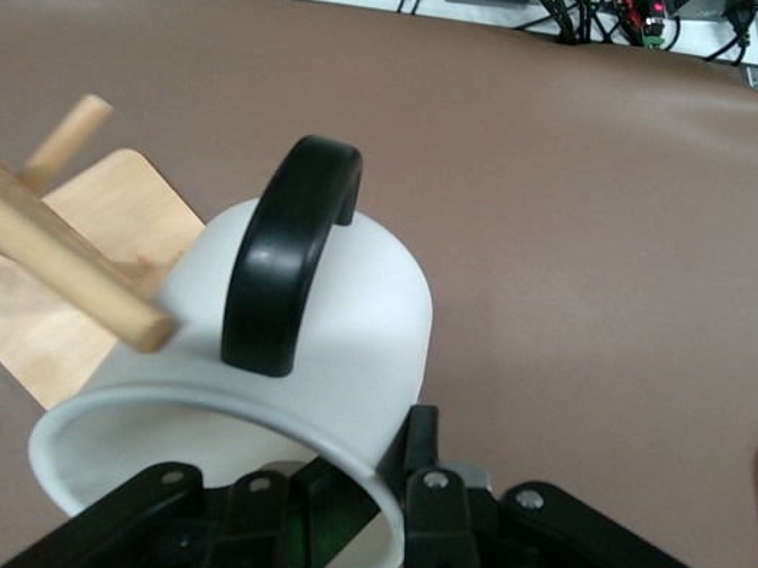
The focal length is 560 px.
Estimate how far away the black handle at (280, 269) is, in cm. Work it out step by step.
True size ≈ 5.7 cm
Edges: (241, 369), (332, 141)
Size in the image = √((332 − 241)² + (369 − 141)²) = 245 px
Depth = focal length × true size / size in the image = 560 × 5.7 / 245 = 13.0 cm
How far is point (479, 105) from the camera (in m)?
0.556
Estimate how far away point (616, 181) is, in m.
0.594
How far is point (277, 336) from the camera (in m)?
0.115
